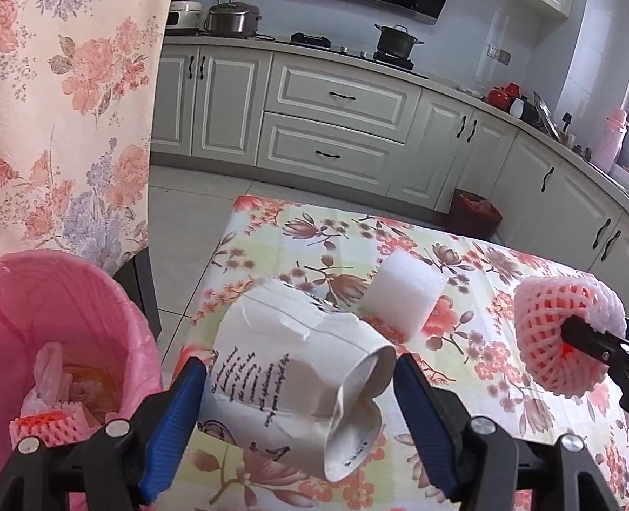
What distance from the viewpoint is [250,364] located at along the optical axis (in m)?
0.103

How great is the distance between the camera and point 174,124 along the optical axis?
5.334ft

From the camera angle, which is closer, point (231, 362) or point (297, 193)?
point (231, 362)

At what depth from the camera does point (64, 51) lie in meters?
0.262

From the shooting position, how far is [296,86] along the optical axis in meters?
1.488

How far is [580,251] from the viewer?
0.963 m

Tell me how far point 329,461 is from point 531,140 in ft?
5.860

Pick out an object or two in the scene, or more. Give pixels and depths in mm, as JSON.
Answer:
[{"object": "torn white paper cup", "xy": [297, 361], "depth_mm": 99}]

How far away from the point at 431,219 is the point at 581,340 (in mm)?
1816

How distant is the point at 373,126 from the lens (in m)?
1.582

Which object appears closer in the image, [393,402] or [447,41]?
[393,402]

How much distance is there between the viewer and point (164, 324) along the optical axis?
982 millimetres

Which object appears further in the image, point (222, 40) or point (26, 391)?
point (222, 40)

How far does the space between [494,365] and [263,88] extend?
158.2 centimetres

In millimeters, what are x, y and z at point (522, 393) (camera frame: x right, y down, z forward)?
(234, 148, 296)

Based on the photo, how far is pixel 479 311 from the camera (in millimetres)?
388

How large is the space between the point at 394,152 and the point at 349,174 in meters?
0.267

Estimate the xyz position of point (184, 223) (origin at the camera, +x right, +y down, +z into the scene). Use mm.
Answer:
(-582, -151, 1420)
